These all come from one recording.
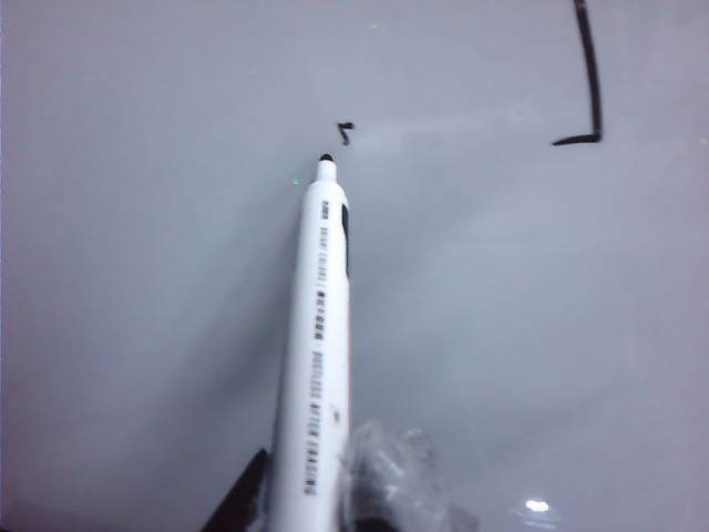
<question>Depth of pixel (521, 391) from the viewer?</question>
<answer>8.1 inches from the camera.</answer>
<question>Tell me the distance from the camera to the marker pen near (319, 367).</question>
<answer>Approximately 4.0 inches.</answer>
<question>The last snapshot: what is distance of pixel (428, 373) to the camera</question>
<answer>Close to 8.4 inches.</answer>
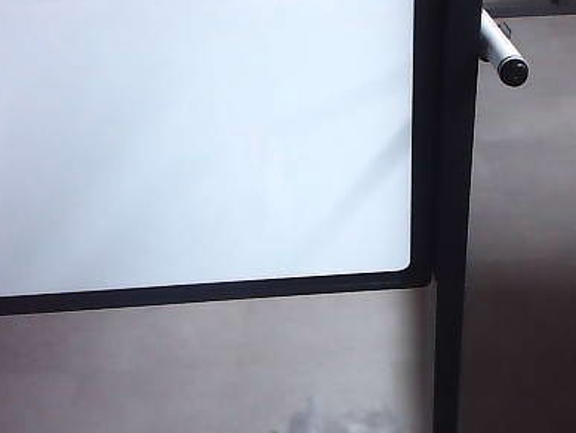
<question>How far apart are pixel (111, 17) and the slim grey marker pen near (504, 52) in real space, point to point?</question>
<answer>Best guess: 8.8 inches.</answer>
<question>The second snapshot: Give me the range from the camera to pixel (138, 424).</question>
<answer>About 53.1 inches.</answer>
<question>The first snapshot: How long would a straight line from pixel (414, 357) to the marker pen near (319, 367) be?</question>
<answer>The distance is about 4.4 inches.</answer>
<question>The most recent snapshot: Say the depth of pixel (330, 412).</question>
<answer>Estimated at 52.0 inches.</answer>
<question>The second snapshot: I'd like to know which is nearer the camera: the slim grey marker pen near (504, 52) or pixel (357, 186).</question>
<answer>Looks like the slim grey marker pen near (504, 52).</answer>
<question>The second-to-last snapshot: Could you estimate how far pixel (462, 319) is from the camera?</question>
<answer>It's roughly 7.6 inches from the lens.</answer>
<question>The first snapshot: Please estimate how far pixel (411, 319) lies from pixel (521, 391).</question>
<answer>Straight line: 2.1 inches.</answer>
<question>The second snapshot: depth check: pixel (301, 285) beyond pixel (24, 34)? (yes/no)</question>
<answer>Yes.</answer>
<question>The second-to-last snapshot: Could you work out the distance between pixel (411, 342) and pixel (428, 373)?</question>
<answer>Roughly 0.7 inches.</answer>
